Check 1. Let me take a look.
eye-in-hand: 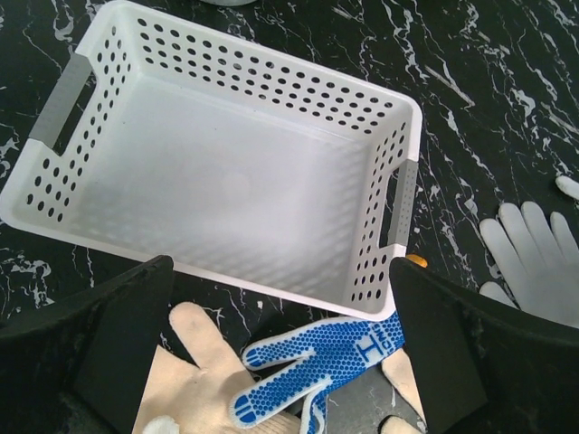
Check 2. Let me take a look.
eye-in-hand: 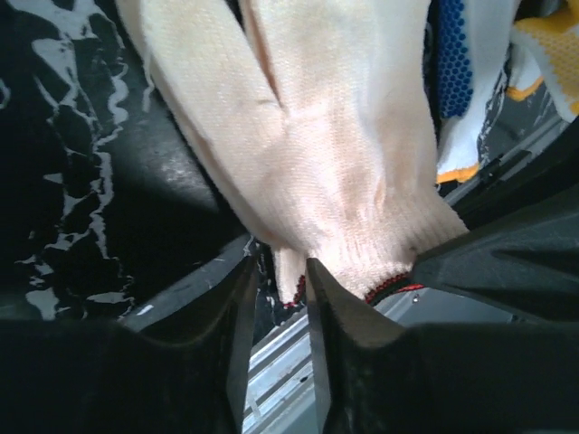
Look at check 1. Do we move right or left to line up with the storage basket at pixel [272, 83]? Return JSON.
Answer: {"value": "left"}
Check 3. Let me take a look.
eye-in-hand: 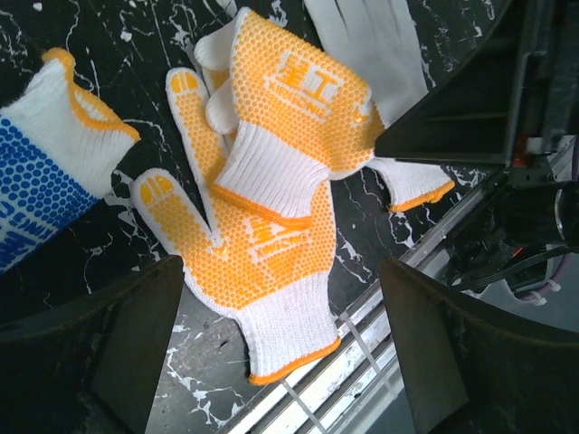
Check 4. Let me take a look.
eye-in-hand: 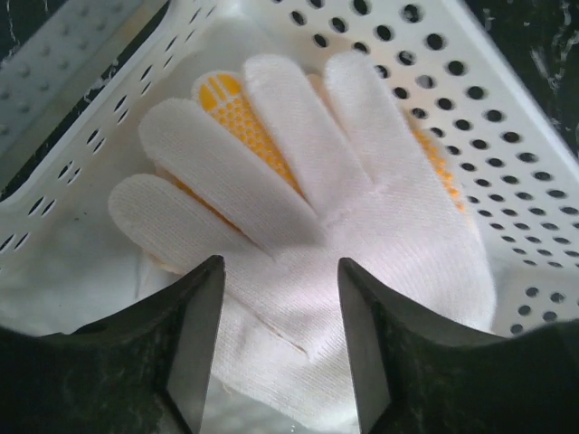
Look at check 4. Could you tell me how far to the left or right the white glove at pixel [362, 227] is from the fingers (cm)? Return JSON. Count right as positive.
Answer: {"right_cm": 3.6}
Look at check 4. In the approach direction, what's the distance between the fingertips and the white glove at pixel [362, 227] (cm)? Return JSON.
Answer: {"value_cm": 1.7}
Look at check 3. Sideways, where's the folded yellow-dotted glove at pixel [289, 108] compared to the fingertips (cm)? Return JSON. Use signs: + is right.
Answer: {"right_cm": 0.5}
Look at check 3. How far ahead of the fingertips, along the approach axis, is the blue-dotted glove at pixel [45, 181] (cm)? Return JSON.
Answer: {"value_cm": 4.1}
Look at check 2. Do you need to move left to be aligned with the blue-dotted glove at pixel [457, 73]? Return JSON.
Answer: {"value": false}
